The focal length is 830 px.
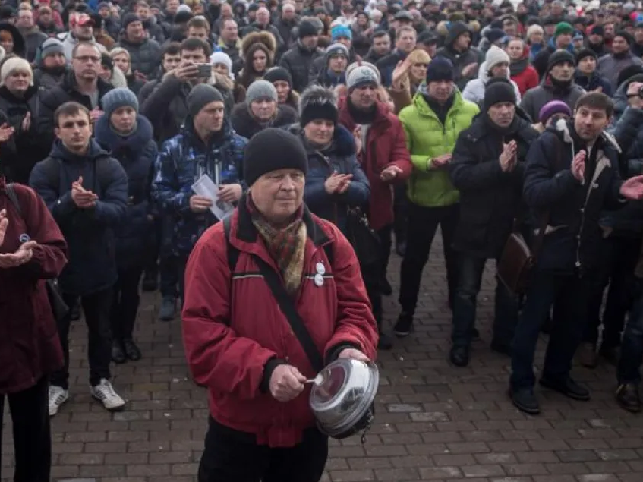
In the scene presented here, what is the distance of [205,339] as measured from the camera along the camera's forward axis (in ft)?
10.8

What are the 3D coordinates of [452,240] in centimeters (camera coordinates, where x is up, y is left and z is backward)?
(1, -112, -722)

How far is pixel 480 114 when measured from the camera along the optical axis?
21.6 ft

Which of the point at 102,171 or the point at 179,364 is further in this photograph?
the point at 179,364

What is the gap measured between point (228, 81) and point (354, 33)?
835cm

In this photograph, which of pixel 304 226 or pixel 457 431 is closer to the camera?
pixel 304 226

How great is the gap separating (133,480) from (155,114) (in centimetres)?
386

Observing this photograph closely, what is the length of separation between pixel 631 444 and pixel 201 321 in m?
3.66

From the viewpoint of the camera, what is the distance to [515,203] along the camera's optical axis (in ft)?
21.6

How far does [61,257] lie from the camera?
4223mm

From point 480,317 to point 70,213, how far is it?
13.6 ft

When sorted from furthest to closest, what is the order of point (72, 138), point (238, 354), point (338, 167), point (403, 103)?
point (403, 103)
point (338, 167)
point (72, 138)
point (238, 354)

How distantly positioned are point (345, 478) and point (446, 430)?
993 mm

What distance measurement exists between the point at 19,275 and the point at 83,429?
6.09 ft

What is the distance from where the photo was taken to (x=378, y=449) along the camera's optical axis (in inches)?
214

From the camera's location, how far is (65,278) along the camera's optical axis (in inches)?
215

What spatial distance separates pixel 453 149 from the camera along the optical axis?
22.3 feet

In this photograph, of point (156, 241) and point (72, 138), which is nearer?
point (72, 138)

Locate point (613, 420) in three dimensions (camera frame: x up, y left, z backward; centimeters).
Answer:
(-128, -209, -605)

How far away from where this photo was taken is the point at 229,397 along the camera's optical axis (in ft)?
11.3

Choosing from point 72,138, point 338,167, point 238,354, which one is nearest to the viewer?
point 238,354

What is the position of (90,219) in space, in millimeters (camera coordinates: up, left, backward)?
(141, 1525, -5374)

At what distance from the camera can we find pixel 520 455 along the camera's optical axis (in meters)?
5.45
